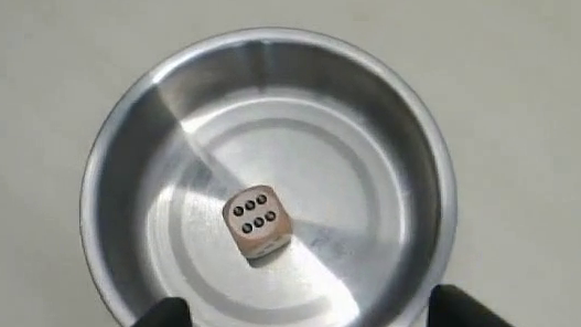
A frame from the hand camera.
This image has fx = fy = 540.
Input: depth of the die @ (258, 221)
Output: About 26.2cm.
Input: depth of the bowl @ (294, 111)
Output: The camera is 31.5cm from the bowl @ (294, 111).
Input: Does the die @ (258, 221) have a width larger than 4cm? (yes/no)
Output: no
